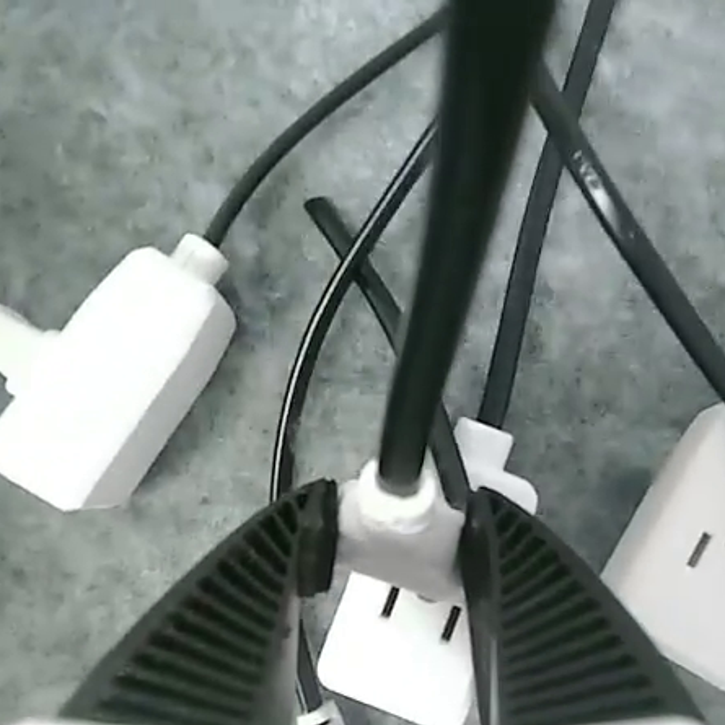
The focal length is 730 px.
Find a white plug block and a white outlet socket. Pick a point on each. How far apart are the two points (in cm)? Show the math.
White plug block: pixel (108, 399), depth ≈ 13.3 cm
White outlet socket: pixel (393, 668), depth ≈ 13.9 cm
Gap across the image ≈ 7.2 cm
Depth gap = 13.9 - 13.3 = 0.6 cm
Straight-line distance = √(gap across the image² + depth gap²) = √(7.2² + 0.6²) = 7.2 cm
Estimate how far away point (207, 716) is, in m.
0.08
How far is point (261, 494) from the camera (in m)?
0.16
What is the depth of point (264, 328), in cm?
16.1
